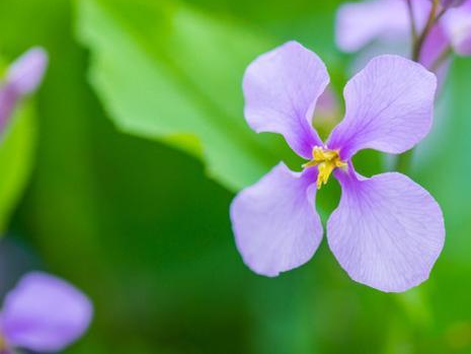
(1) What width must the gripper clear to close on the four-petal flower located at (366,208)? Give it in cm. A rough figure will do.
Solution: 3 cm
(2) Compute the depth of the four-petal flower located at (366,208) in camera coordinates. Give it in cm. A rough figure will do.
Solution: 18 cm
